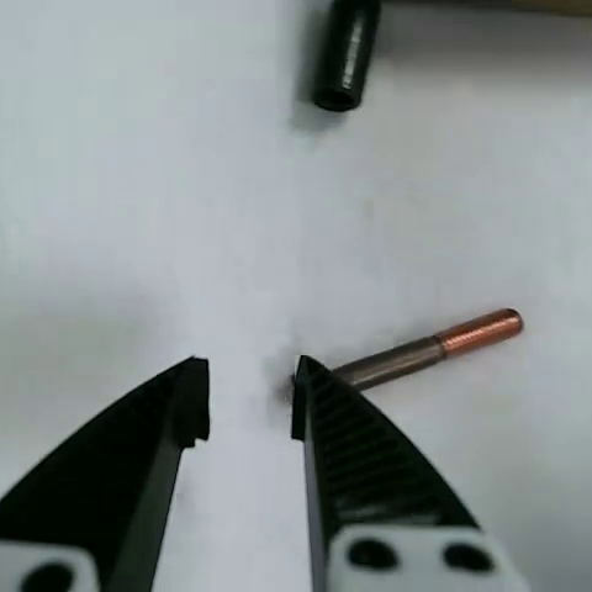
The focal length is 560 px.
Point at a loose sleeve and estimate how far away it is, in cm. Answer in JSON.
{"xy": [348, 56], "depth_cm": 18.2}
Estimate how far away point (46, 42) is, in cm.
20.6
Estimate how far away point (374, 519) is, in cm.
8.3
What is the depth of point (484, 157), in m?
0.191
